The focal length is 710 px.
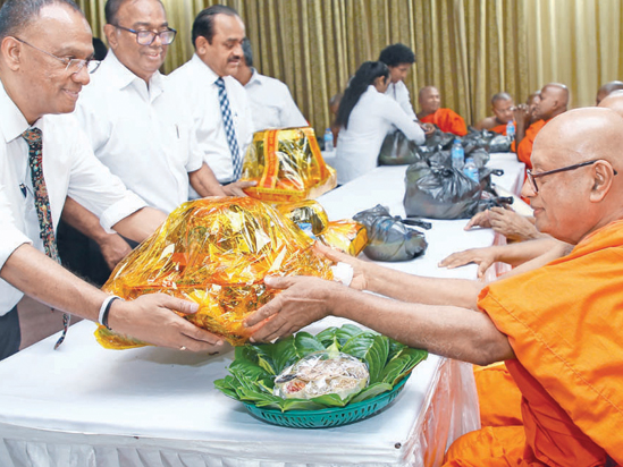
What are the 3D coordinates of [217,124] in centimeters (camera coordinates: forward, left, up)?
(340, 45, 53)

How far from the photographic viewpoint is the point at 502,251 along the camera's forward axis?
2141 millimetres

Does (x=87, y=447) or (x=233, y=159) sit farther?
(x=233, y=159)

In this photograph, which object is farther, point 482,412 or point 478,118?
point 478,118

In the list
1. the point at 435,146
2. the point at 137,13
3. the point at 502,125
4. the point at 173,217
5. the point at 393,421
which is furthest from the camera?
the point at 502,125

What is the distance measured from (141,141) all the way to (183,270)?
54.7 inches

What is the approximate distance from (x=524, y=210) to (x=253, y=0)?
20.7 ft

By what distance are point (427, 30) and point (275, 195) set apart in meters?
6.39

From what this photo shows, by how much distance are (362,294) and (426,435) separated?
28 cm

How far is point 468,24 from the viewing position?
8.12 meters

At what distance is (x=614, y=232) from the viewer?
1157 mm

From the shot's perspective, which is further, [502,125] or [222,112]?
[502,125]

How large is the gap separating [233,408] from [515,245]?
137 centimetres

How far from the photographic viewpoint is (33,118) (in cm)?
155

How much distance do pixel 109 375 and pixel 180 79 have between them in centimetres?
215

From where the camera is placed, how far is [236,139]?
11.4 feet

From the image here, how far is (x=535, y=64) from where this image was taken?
26.4ft

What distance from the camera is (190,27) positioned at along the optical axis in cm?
910

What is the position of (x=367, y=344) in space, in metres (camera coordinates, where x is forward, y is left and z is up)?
(1.30, -0.10, -0.20)

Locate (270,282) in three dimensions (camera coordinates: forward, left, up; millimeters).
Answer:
(1237, 72, -86)

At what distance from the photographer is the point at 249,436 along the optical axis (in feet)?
3.59

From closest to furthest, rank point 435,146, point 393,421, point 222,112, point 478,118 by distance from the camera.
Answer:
point 393,421, point 222,112, point 435,146, point 478,118

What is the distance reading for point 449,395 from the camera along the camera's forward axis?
149cm
